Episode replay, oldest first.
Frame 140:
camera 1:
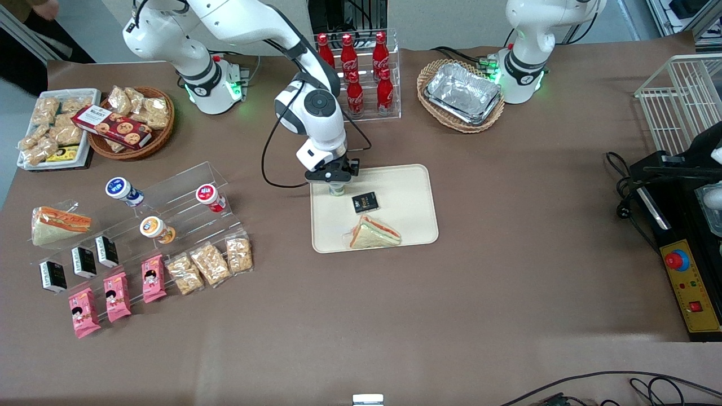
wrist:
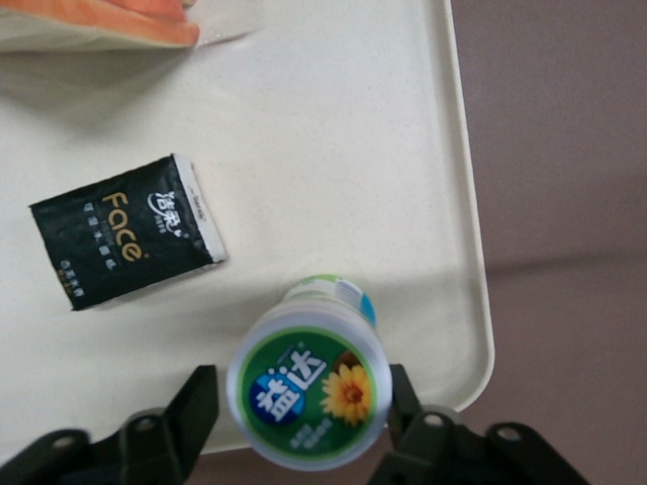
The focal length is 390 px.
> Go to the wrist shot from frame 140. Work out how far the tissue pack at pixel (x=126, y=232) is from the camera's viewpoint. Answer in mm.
roughly 176 millimetres
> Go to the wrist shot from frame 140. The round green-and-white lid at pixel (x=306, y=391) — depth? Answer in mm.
roughly 130 millimetres
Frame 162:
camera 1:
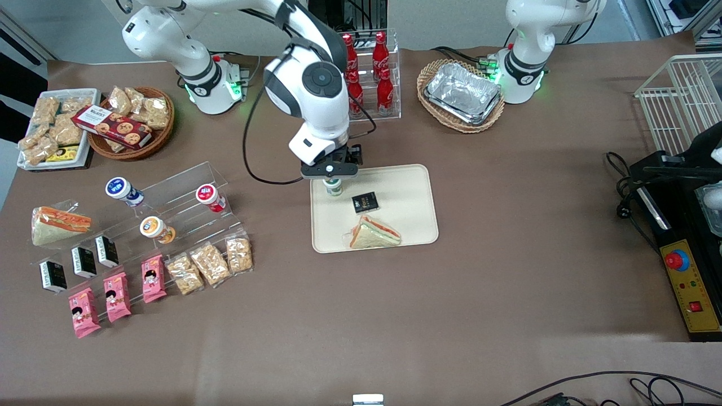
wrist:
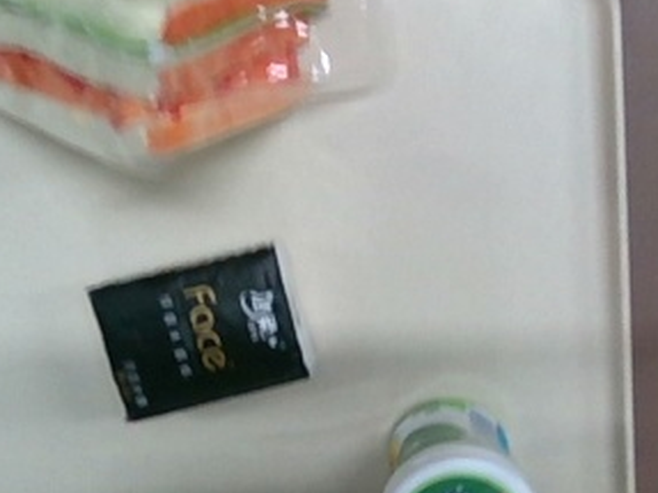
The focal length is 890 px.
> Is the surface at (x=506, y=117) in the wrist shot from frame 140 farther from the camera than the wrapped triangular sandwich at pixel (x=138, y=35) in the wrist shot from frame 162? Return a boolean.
false
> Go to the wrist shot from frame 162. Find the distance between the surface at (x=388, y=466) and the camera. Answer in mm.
roughly 370 millimetres
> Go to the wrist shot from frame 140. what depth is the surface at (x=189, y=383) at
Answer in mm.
roughly 129 millimetres
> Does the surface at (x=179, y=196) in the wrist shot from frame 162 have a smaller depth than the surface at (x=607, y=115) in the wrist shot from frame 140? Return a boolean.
false
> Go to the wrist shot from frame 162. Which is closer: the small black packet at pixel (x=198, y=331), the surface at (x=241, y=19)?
the surface at (x=241, y=19)
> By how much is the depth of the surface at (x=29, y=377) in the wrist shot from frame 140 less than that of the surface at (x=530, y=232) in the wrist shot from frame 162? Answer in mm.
141 millimetres
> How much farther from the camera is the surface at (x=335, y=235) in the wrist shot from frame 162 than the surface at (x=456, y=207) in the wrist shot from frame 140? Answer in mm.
161 millimetres
